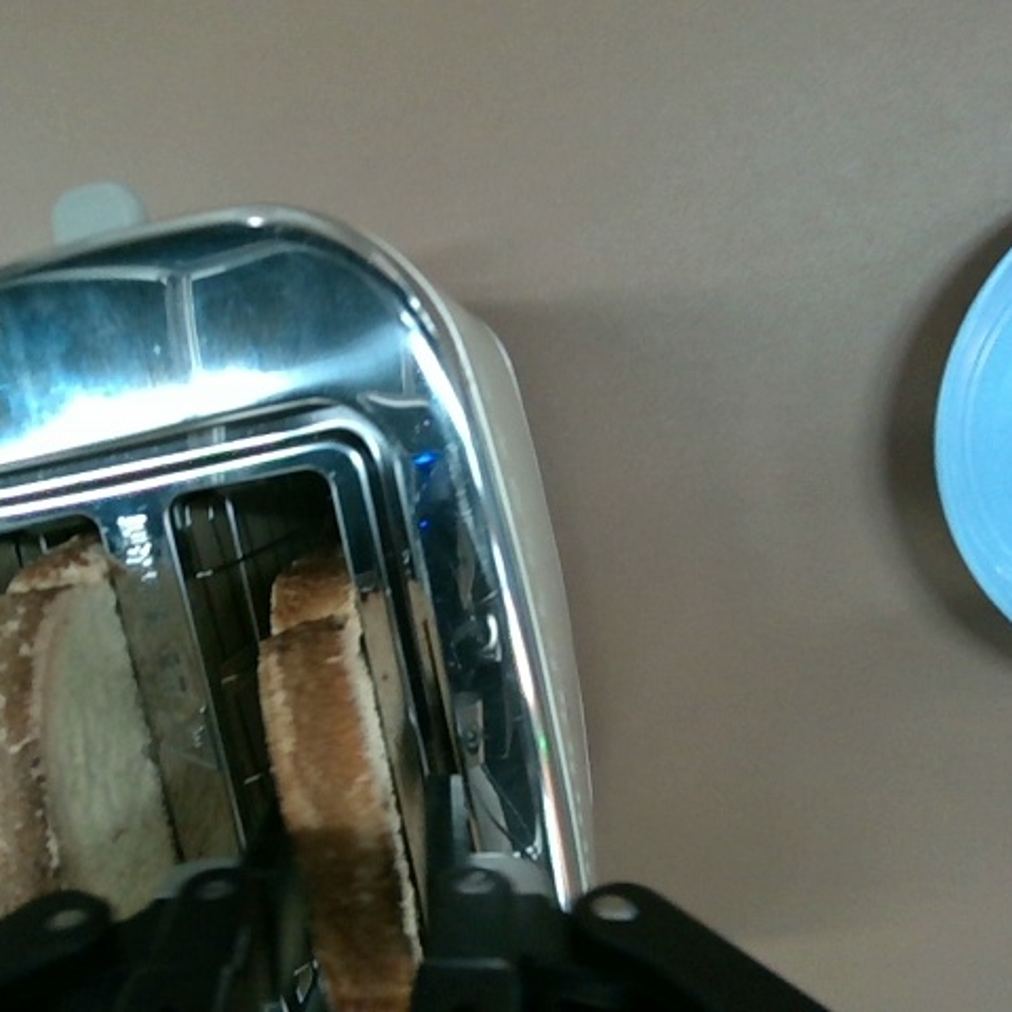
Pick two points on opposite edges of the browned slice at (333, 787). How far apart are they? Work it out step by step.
Physical size ~ 1.9 cm
Opposite edges: (279, 798), (390, 776)
Apparent size = sqrt((390 - 279)**2 + (798 - 776)**2) = 113 px
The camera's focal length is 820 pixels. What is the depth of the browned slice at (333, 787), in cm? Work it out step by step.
Depth = focal length * physical size / apparent size = 820 * 1.9 / 113 = 13.8 cm
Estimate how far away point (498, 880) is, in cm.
11.8
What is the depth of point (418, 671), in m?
0.17
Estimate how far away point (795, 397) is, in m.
0.32
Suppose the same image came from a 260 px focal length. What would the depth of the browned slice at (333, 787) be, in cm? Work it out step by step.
Depth = focal length * physical size / apparent size = 260 * 1.9 / 113 = 4.4 cm
